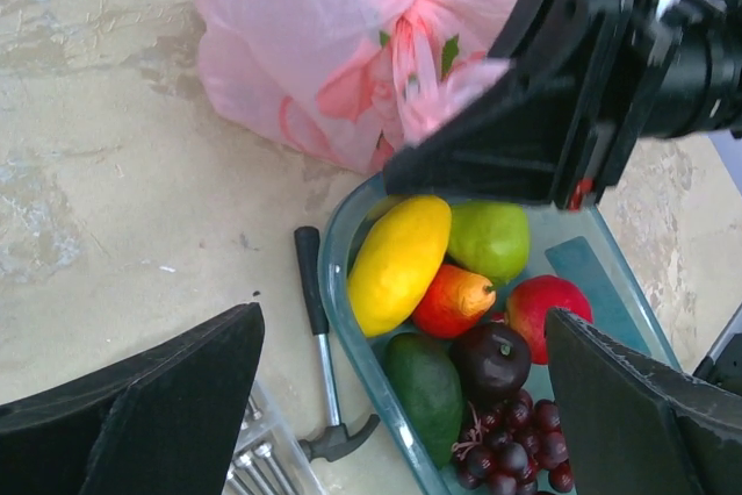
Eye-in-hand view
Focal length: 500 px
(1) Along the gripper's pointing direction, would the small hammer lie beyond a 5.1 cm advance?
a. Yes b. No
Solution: b
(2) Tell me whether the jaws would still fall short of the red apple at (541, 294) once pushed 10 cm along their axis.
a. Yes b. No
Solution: a
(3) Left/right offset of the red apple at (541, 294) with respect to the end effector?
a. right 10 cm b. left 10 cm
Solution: a
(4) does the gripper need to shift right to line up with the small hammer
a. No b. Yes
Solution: a
